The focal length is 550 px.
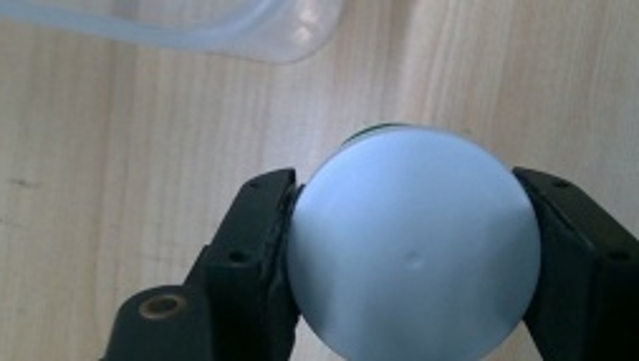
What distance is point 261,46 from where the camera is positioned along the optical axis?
9.30 inches

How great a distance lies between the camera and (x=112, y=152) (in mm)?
254

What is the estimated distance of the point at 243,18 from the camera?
0.774 ft

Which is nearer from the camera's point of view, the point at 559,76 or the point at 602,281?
the point at 602,281

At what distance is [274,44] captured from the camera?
9.25 inches

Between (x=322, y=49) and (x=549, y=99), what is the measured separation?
0.096 m

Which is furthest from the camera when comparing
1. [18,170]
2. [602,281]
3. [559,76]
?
[18,170]

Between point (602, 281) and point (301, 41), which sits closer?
point (602, 281)

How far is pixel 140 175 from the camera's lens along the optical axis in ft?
0.829

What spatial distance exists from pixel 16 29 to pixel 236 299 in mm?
237

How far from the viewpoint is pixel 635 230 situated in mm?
217

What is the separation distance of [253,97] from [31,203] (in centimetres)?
12.0

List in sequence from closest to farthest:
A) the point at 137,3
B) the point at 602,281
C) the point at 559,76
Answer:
the point at 602,281, the point at 559,76, the point at 137,3

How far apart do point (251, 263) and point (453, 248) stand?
0.032 m

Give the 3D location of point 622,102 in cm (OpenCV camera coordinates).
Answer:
(12.1, -3.1, 21.2)

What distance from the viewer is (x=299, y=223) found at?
87 millimetres

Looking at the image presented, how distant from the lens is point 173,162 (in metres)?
0.249

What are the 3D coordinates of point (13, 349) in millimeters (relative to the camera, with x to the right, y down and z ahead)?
(-151, 84, 275)

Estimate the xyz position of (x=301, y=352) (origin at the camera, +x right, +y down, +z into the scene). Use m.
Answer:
(-0.008, 0.078, 0.248)

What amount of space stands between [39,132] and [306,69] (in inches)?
5.12

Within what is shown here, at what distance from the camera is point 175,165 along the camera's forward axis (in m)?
0.249

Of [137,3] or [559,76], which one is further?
[137,3]

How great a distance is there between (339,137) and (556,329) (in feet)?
0.530
